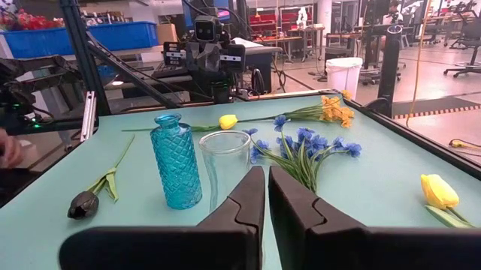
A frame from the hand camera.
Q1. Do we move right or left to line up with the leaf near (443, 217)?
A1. Right.

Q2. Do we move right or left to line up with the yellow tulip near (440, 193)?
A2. Right.

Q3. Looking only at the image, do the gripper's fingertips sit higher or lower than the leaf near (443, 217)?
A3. Higher.

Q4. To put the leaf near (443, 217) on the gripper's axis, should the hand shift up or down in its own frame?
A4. Down.

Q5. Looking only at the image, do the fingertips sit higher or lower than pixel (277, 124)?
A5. Lower.

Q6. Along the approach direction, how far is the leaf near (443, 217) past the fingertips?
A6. Approximately 13.5 centimeters.

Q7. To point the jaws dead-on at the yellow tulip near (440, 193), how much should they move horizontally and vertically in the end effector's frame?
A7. Right: 23.6 centimeters / down: 11.9 centimeters.

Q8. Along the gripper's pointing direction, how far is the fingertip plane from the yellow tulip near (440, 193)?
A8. Approximately 16.3 centimeters.

